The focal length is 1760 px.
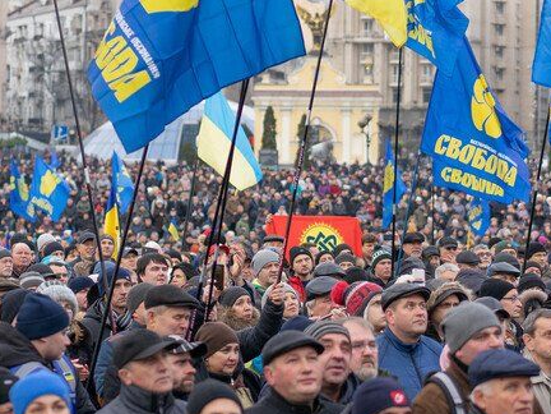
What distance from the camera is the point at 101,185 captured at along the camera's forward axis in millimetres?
48942

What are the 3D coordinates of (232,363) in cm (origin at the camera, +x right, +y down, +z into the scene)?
(-20, 73, 825)

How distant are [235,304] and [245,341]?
1.31m

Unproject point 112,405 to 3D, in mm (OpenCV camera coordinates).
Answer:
(-658, 801, 7131)

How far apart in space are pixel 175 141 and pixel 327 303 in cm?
5500

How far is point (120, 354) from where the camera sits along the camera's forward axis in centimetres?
716

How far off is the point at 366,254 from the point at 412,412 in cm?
1401

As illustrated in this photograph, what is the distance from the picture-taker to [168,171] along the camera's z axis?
55065mm

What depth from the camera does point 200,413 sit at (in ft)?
20.8

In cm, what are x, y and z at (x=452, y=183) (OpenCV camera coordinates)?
(141, -19, 1403)

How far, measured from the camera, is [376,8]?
1067 cm

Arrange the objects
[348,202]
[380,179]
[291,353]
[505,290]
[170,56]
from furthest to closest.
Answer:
1. [380,179]
2. [348,202]
3. [505,290]
4. [170,56]
5. [291,353]

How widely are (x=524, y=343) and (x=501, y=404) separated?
2.27m

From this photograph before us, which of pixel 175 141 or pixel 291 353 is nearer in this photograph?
pixel 291 353

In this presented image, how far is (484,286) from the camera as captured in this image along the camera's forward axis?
11.2 metres

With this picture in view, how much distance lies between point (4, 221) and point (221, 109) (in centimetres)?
2078

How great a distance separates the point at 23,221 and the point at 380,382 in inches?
1193

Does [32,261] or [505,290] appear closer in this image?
[505,290]

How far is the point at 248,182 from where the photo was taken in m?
18.7

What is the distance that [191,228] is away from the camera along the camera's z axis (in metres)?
34.3

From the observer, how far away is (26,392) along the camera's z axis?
6.09 m

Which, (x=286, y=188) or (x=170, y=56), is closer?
(x=170, y=56)

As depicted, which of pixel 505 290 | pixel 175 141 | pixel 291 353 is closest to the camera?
pixel 291 353
